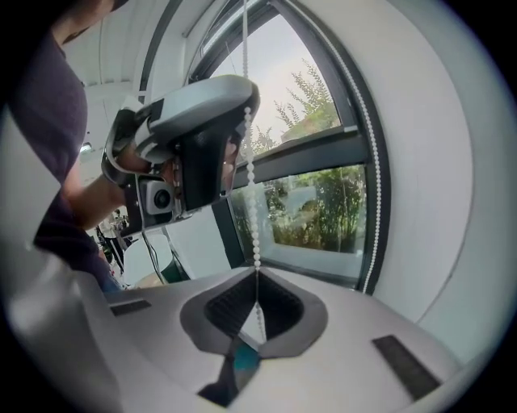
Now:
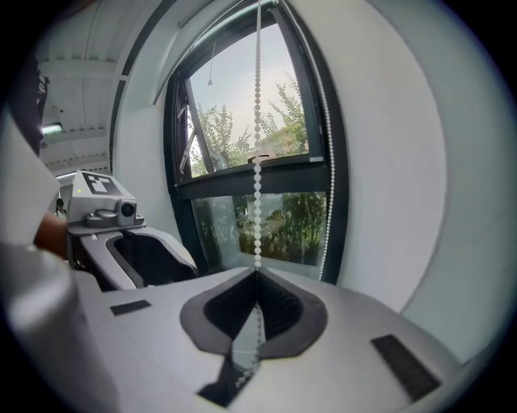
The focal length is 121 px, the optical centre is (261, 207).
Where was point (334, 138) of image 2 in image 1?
[362, 106]
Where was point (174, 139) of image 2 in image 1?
hidden
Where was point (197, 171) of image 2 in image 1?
hidden
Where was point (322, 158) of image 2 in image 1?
[356, 127]
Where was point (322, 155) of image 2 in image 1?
[355, 124]
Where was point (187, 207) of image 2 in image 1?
[223, 202]
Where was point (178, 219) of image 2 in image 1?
[215, 214]
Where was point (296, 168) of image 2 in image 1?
[330, 142]
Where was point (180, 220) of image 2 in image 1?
[216, 215]
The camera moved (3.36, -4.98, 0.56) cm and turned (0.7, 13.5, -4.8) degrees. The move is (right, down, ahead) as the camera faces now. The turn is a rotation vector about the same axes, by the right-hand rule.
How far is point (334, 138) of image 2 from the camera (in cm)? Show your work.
Same point in image 1: (362, 106)
Lens distortion: too large to triangulate
Estimated depth ~ 20.6 cm
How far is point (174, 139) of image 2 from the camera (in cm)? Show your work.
Same point in image 1: hidden, so can't triangulate
Estimated depth ~ 53.3 cm
